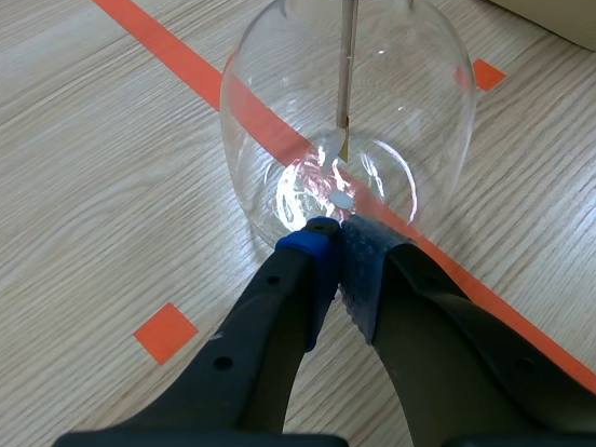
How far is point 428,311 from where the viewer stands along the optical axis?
8.2 centimetres

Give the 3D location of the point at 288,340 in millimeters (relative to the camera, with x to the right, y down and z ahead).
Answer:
(-2, 24, 88)

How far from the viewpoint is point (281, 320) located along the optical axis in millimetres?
80

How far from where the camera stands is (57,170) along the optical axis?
22.0 centimetres

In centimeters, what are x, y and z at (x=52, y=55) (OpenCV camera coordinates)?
(-15.4, -10.6, 26.7)

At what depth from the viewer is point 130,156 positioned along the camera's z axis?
0.725 feet

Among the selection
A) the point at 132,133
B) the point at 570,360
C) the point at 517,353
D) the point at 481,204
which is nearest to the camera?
the point at 517,353

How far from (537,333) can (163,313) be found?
0.149m

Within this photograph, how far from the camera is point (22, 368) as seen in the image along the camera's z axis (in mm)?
172

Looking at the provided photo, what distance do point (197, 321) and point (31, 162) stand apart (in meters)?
0.132

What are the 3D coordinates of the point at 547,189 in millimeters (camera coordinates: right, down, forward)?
(115, -16, 192)

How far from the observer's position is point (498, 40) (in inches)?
9.54

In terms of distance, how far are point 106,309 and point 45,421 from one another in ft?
0.148

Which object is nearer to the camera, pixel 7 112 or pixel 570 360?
pixel 570 360

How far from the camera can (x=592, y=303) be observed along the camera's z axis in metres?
0.165

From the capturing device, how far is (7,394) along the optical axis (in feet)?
0.548

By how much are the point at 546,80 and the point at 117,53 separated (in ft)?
0.823

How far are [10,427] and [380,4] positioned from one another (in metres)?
0.191

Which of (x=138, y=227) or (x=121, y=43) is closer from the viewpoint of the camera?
(x=138, y=227)

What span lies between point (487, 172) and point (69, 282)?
0.197 meters

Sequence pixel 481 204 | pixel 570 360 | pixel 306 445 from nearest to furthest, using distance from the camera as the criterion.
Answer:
1. pixel 306 445
2. pixel 570 360
3. pixel 481 204

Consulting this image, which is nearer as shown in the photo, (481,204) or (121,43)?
(481,204)

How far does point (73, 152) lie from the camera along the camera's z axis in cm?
22.5
